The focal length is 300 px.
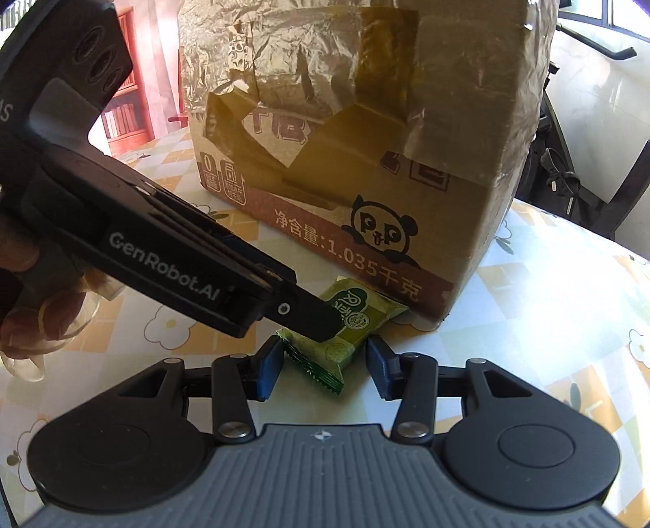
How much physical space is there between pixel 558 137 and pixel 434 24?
95.1cm

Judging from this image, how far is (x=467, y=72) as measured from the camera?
0.090 meters

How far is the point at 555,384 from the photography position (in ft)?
0.446

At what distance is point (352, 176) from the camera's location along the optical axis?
109 millimetres

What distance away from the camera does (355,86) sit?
0.126m

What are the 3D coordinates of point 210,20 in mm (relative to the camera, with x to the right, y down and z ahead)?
(-84, -186, 159)

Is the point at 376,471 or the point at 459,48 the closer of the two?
the point at 376,471

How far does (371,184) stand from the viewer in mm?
156

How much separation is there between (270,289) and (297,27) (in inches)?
5.45

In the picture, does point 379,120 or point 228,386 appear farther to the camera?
point 379,120

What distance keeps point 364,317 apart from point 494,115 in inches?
4.54

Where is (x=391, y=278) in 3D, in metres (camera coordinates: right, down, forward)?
(0.042, 0.007, 0.184)

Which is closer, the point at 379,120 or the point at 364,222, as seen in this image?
the point at 379,120

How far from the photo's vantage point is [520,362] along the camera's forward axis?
0.498 ft

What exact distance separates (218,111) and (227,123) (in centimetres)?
1.2

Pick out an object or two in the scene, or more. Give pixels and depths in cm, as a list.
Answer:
- snack [345, 337]: 15.4 cm
- box [406, 195]: 14.5 cm

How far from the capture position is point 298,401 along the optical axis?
14.5cm

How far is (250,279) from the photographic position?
10.0cm
